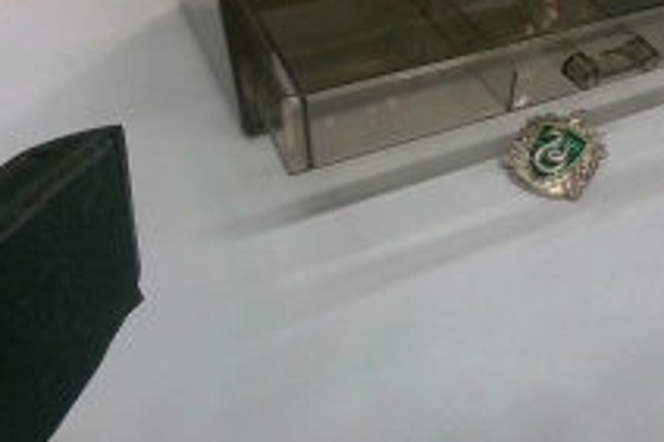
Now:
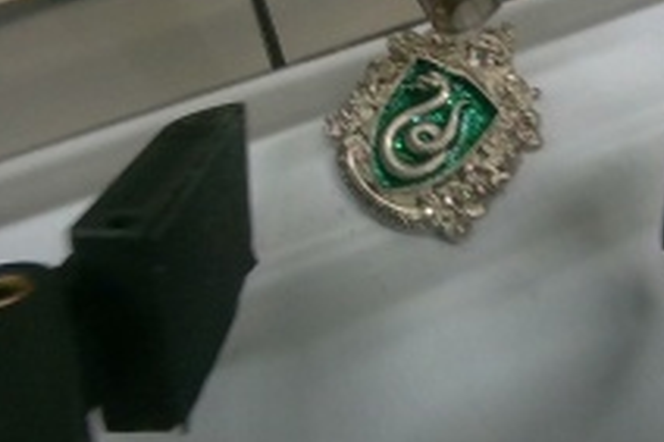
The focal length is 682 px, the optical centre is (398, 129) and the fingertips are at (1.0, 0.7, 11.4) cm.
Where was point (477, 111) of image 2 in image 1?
[577, 143]
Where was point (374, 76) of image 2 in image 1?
[523, 134]
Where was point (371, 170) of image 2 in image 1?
[529, 171]
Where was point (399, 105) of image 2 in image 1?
[539, 143]
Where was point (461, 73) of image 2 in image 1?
[566, 128]
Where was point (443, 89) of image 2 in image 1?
[559, 135]
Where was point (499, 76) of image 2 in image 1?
[583, 130]
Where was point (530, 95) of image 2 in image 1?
[599, 136]
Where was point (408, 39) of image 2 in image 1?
[538, 118]
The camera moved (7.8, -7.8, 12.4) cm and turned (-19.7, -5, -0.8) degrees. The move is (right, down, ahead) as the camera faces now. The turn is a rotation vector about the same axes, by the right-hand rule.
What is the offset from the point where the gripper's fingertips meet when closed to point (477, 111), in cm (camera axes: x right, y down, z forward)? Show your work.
Same point in image 1: (577, 143)
Lens distortion: small
Corrected for the turn = (577, 143) rotated by (19.7, 5, 0.8) degrees = (656, -100)
Disparity in y = -100 - 111 = -211 px
Pixels from centre = -100 - 129 = -229 px
Depth = (focal length * move down - pixels from centre * move ahead) / disparity = (682 * (-7.8) - (-229) * 12.4) / (-211) = (-5319.6 - (-2839.6)) / (-211) = -2480 / (-211) = 11.8 cm
Right of the camera = (x - centre x) * depth / focal length = (477 - 398) * 11.8 / 682 = 1.4 cm
Down from the camera = (y - centre y) * depth / focal length = (111 - 129) * 11.8 / 682 = -0.3 cm
From the fingertips = (right, down, depth) - fingertips = (1.4, -0.3, 11.8) - (1.0, 0.7, 11.4) = (0.4, -1.0, 0.4) cm
Between the fingers? maybe
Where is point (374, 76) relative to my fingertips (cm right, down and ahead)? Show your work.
Same point in image 1: (523, 134)
Lens distortion: small
Corrected for the turn = (523, 134) rotated by (19.7, 5, 0.8) degrees = (597, -110)
Disparity in x = 597 - 374 = 223 px
Pixels from centre = 597 - 398 = 199 px
Depth = (focal length * move right - pixels from centre * move ahead) / disparity = (682 * 7.8 - 199 * 12.4) / 223 = (5319.6 - 2467.6) / 223 = 2852 / 223 = 12.8 cm
Right of the camera = (x - centre x) * depth / focal length = (374 - 398) * 12.8 / 682 = -0.5 cm
Down from the camera = (y - centre y) * depth / focal length = (76 - 129) * 12.8 / 682 = -1.0 cm
From the fingertips = (right, down, depth) - fingertips = (-0.5, -1.0, 12.8) - (1.0, 0.7, 11.4) = (-1.5, -1.7, 1.4) cm
Between the fingers? no
